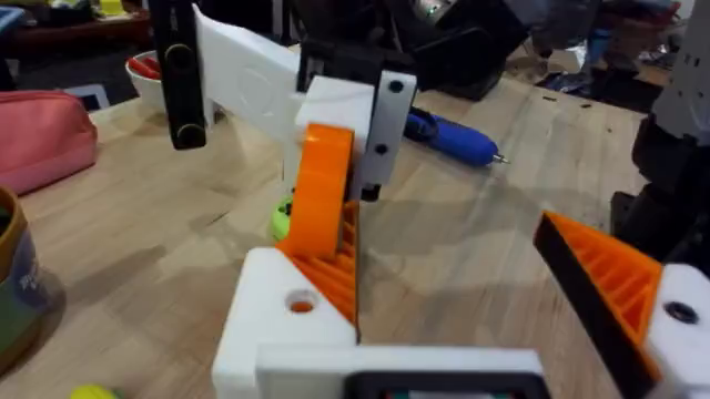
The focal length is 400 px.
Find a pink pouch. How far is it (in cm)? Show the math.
Position in the image: (48, 129)
Edge pixels: (48, 91), (48, 183)
Apparent size = 183 - 91 = 92 px
Physical size ≈ 10.6 cm
Distance = focal length · physical size / apparent size = 400 · 10.6 / 92 = 46.1 cm
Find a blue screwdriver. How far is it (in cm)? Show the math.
Position in the image: (447, 136)
Edge pixels: (451, 155), (463, 127)
Apparent size = √((463 - 451)² + (155 - 127)²) = 30 px
Physical size ≈ 4.3 cm
Distance = focal length · physical size / apparent size = 400 · 4.3 / 30 = 57.3 cm
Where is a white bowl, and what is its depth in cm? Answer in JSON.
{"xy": [149, 87], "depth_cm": 54.1}
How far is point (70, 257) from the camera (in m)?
0.370
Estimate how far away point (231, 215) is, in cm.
43.9
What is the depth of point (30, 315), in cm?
28.5
